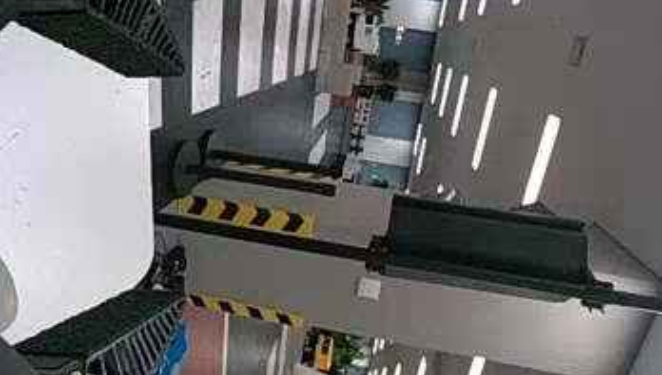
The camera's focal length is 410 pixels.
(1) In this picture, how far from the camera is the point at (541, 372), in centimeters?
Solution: ~330.6 cm
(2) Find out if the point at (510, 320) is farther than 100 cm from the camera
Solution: yep
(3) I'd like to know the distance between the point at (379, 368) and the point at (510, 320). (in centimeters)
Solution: ~925.9 cm
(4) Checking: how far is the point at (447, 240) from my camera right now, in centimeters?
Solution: ~152.2 cm
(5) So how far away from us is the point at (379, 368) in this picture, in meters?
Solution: ~10.727 m
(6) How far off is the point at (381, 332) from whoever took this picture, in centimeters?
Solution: ~247.0 cm
